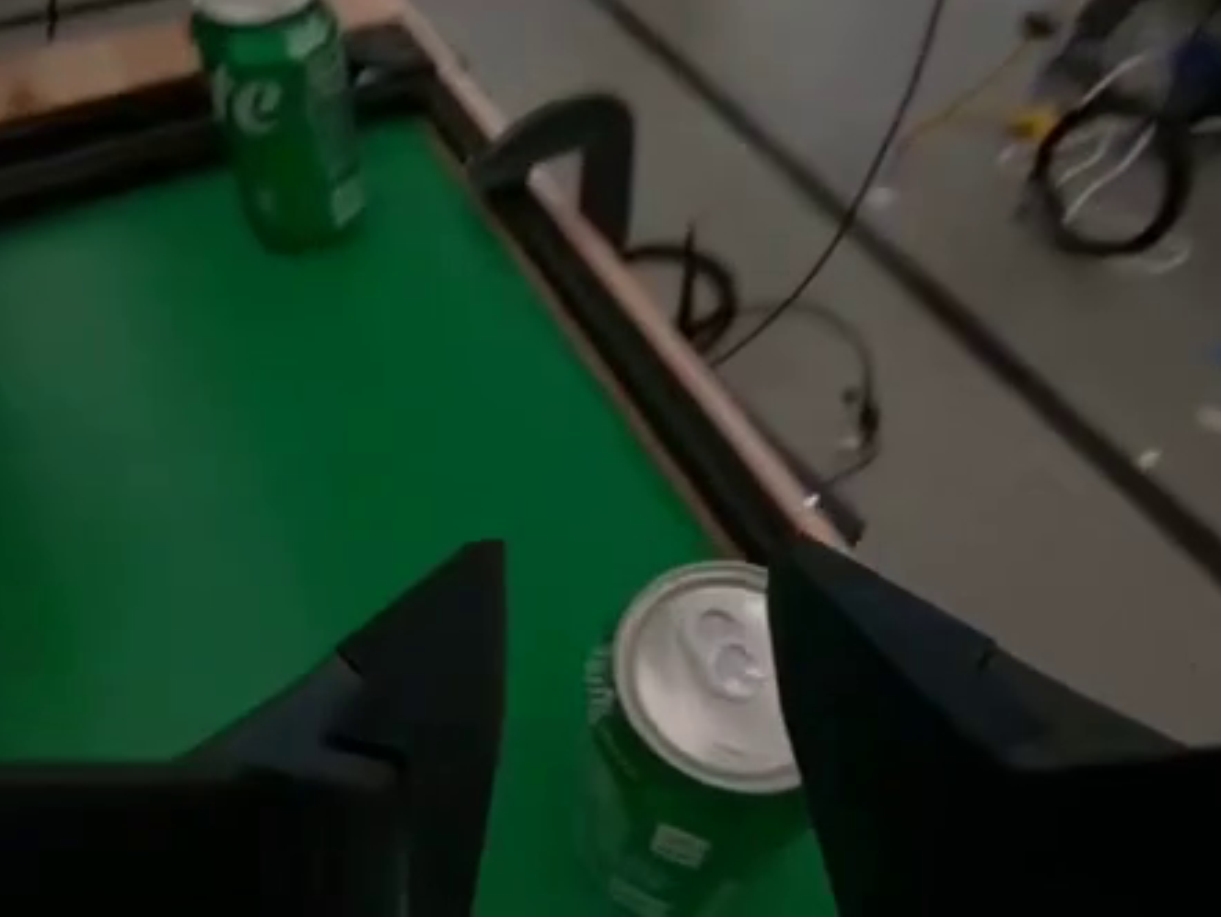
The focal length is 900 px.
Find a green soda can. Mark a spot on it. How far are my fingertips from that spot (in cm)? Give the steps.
Where the fingertips would meet: at (620, 576), depth: about 10.9 cm
Green soda can: at (263, 20), depth: about 38.0 cm
Forward = object depth - fingertip depth = 38.0 - 10.9 = 27.1 cm
Right of the fingertips: about -12.5 cm
Down from the fingertips: about -18.9 cm
Total distance = sqrt(forward^2 + right^2 + down^2) = sqrt(27.1^2 + (-12.5)^2 + (-18.9)^2) = 35.3 cm
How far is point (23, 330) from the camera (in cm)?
43.4
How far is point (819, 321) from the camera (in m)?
1.668
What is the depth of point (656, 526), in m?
0.369
